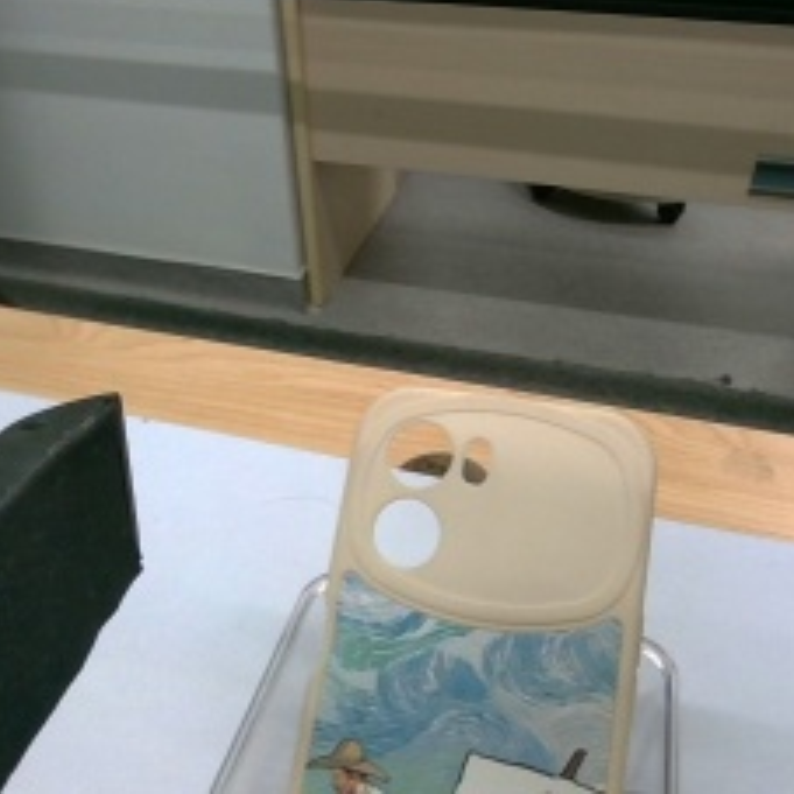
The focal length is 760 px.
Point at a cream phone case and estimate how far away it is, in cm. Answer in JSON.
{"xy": [473, 687], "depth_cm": 18.7}
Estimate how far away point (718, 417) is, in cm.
136.5
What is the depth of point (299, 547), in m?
0.31
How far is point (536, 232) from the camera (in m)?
1.94
